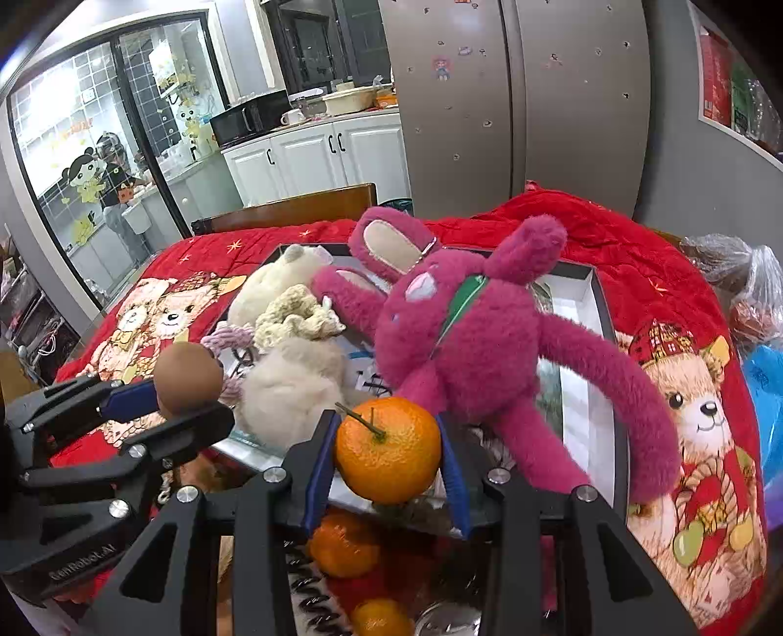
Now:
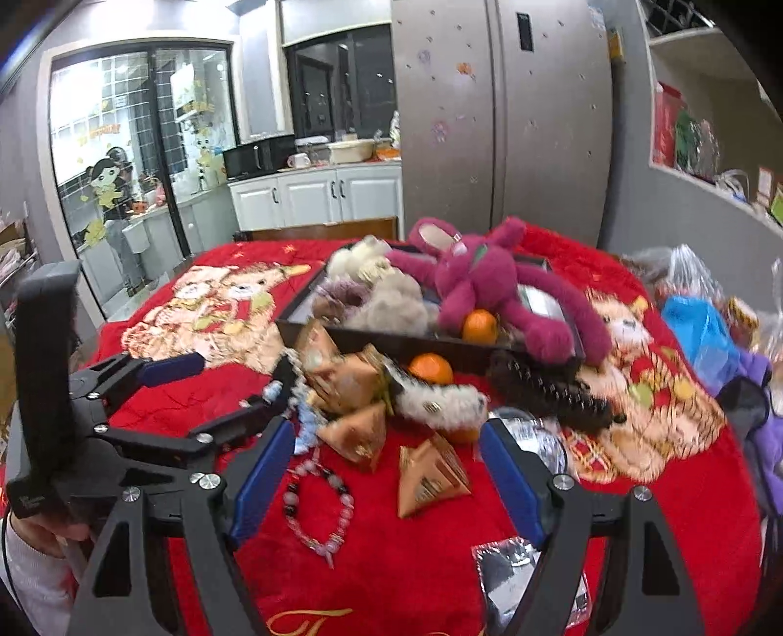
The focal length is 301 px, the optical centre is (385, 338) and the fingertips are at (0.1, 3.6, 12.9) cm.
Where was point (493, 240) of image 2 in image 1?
[496, 267]
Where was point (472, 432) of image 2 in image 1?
out of view
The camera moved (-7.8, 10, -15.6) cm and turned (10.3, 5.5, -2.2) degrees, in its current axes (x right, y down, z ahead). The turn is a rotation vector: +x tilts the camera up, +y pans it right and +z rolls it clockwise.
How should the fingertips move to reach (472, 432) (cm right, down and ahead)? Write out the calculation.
In image 1: out of view, so can't triangulate
Depth ≈ 20.6 cm
Right of the camera ≈ 6.3 cm
Down from the camera ≈ 6.9 cm
Offset = (right, down, depth) - fingertips = (6.3, 6.9, 20.6) - (0.1, 3.6, 12.9) = (6.2, 3.3, 7.7) cm
Would closing now pinch that exact spot? no
